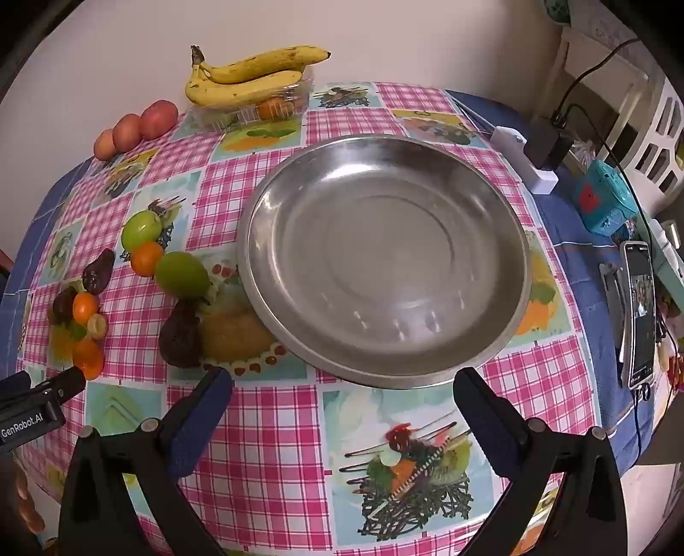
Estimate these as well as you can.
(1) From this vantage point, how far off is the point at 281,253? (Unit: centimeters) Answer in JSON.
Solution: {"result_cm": 20.9}
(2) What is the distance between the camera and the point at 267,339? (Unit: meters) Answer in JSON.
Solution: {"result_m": 0.188}
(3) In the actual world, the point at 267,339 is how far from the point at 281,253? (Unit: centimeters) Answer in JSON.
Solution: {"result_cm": 7.0}
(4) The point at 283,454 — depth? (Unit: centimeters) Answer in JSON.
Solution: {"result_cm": 15.1}
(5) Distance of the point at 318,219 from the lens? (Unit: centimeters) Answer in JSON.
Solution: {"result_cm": 23.1}
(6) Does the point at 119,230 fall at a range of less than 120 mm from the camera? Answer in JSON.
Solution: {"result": false}
